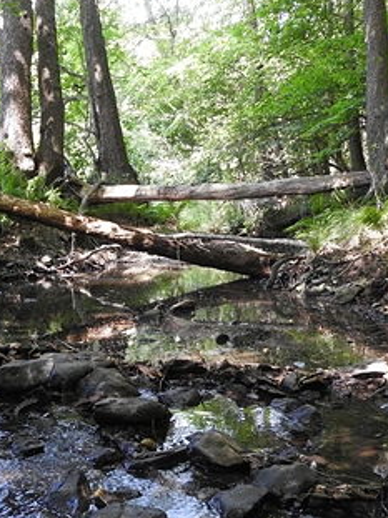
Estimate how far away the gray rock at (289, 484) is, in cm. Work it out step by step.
Opposite edges: (252, 484), (317, 476)
Physical span: about 29.7 cm
Span in pixels = sqrt((317 - 252)^2 + (484 - 476)^2) = 65 px
Focal length: about 550 px
Depth = focal length * physical span / span in pixels = 550 * 29.7 / 65 = 251.3 cm
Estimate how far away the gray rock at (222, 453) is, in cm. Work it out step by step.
Opposite edges: (193, 433), (244, 471)
Physical span: about 32.0 cm
Span in pixels = sqrt((244 - 193)^2 + (471 - 433)^2) = 64 px
Depth = focal length * physical span / span in pixels = 550 * 32.0 / 64 = 275.0 cm
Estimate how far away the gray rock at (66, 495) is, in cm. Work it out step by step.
Opposite edges: (72, 469), (72, 516)
Physical span: about 21.3 cm
Span in pixels = 516 - 469 = 47 px
Depth = focal length * physical span / span in pixels = 550 * 21.3 / 47 = 249.3 cm
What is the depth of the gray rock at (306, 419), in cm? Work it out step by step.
Opposite edges: (285, 420), (322, 420)
Physical span: about 21.9 cm
Span in pixels = 322 - 285 = 37 px
Depth = focal length * physical span / span in pixels = 550 * 21.9 / 37 = 325.5 cm
